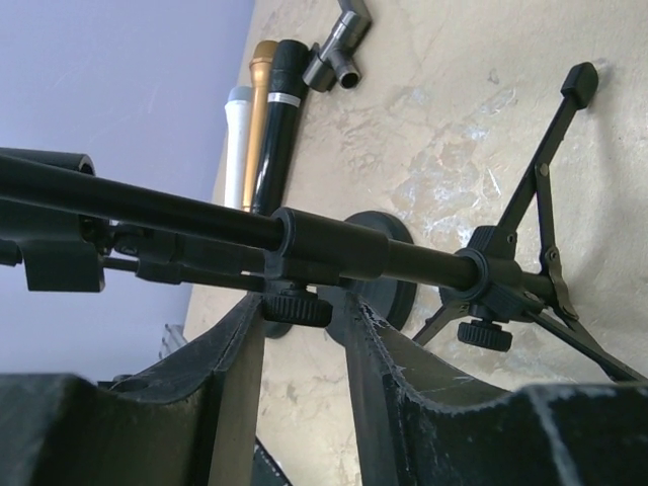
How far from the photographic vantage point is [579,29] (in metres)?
0.237

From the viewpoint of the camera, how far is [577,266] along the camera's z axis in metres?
0.215

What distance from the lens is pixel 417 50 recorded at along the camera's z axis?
352 millimetres

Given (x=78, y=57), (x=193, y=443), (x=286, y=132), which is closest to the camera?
(x=193, y=443)

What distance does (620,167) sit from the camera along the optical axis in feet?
0.680

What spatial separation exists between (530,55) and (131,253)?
0.263 meters

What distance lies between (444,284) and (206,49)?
0.753 meters

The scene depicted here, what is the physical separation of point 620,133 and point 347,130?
245 mm

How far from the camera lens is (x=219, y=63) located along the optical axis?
79.4 centimetres

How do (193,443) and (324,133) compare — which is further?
(324,133)

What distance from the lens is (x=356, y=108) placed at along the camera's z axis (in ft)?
1.347

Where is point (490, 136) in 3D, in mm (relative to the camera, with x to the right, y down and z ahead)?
(102, -66, 275)

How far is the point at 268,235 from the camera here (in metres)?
0.136

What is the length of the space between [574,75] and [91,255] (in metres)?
0.271

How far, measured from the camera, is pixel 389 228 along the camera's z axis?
0.325 metres

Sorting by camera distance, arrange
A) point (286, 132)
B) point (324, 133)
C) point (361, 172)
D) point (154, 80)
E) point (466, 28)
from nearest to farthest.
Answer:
point (466, 28), point (361, 172), point (324, 133), point (286, 132), point (154, 80)

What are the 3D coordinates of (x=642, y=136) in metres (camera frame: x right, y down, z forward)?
(0.144, -0.048, 0.202)

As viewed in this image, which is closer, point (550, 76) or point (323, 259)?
point (323, 259)

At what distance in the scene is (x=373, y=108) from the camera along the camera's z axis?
38.9 cm

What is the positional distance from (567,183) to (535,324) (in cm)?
7.4

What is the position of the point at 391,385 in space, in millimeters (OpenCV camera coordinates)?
(12, 26, 80)

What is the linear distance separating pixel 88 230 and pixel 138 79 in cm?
60.0

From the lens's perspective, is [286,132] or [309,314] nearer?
[309,314]
